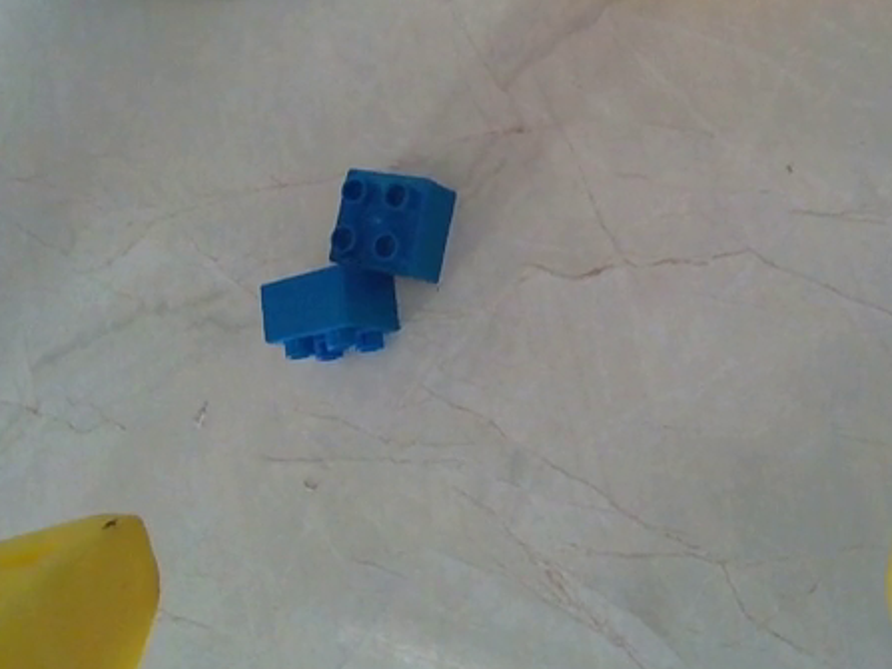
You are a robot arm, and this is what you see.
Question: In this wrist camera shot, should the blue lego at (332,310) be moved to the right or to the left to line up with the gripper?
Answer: right

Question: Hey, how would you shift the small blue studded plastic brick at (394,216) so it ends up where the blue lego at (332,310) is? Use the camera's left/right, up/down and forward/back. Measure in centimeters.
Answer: 1.7 cm to the left, then 2.9 cm down, then 1.0 cm back

